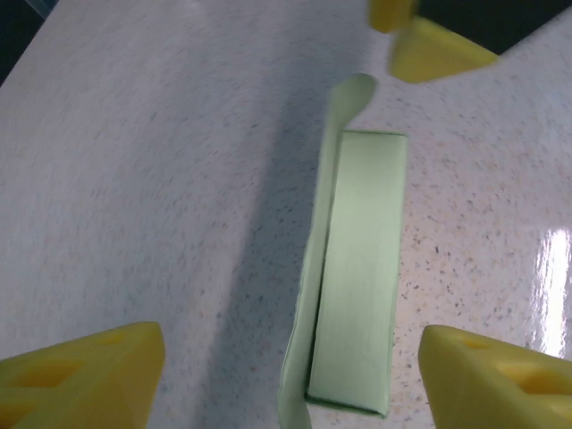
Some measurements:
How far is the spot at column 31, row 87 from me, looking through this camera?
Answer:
Depth: 47.7 cm.
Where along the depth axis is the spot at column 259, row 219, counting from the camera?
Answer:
I'd say 31.7 cm.
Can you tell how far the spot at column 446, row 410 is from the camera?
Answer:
About 7.8 cm.
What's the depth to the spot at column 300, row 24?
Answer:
About 39.8 cm.
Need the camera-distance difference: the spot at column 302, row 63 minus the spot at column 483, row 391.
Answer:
31.1 cm.
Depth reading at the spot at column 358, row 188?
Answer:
Depth: 19.0 cm.
